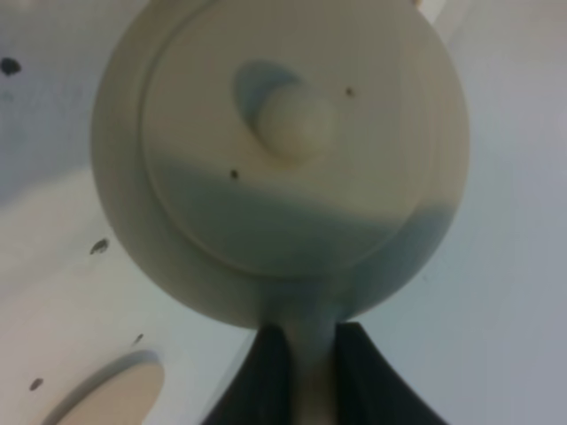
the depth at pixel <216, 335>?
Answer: 17.2 in.
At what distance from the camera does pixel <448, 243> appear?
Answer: 18.6 in.
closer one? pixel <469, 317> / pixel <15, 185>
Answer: Pixel <15, 185>.
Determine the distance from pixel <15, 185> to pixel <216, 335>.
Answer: 10.3 in.
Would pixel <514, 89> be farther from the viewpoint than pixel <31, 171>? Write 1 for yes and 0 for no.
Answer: 1
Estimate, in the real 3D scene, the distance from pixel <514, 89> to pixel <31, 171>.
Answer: 15.0 in.
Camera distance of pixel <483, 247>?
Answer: 18.2 in.
